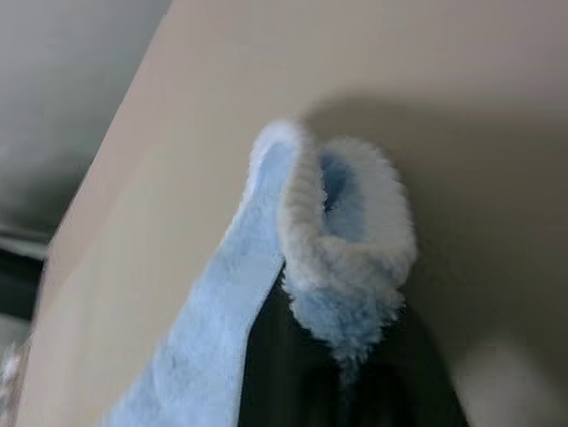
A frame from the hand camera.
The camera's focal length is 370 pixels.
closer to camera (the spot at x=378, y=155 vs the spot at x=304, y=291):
The spot at x=304, y=291
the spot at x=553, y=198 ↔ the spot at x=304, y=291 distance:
6.4 centimeters
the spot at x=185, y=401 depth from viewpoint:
15.8 centimeters
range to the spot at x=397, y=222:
8.0 centimeters
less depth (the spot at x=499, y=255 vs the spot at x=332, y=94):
The spot at x=499, y=255
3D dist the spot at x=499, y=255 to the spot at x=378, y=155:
3.9 centimeters
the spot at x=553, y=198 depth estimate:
8.4 centimeters
